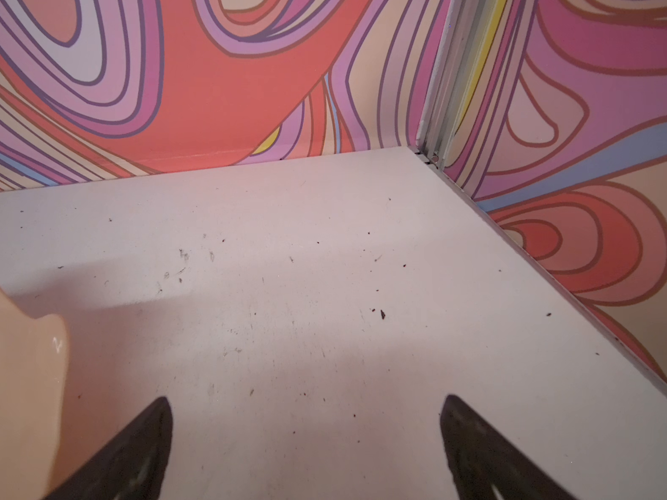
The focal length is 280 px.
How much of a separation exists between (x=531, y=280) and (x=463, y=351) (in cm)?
10.1

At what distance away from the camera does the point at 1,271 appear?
22.3cm

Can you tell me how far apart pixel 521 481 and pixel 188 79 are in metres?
0.42

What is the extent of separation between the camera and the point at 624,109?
9.97 inches

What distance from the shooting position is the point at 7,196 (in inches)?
11.74

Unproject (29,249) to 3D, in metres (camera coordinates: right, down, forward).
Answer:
(-0.293, -0.001, 0.242)

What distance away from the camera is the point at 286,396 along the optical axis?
0.17 m

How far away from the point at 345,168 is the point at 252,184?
0.12 metres

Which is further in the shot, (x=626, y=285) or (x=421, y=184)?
(x=421, y=184)

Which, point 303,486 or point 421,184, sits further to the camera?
point 421,184

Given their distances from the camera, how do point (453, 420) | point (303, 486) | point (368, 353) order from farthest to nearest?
point (368, 353), point (303, 486), point (453, 420)

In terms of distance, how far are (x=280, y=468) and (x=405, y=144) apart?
1.456ft

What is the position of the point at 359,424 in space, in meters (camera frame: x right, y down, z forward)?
(0.014, 0.095, 0.168)

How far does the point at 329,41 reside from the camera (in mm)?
354

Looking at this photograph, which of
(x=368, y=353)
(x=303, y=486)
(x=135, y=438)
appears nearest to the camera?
(x=135, y=438)

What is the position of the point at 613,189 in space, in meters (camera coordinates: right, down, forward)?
(0.235, -0.048, 0.269)

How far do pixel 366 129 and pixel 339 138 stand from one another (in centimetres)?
4.3

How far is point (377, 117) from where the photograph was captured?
431 millimetres

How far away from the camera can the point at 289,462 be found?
15.1 cm

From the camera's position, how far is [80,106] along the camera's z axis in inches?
12.31

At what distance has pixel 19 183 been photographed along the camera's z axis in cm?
33.6

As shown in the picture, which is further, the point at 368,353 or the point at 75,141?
the point at 75,141

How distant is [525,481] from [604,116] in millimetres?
313
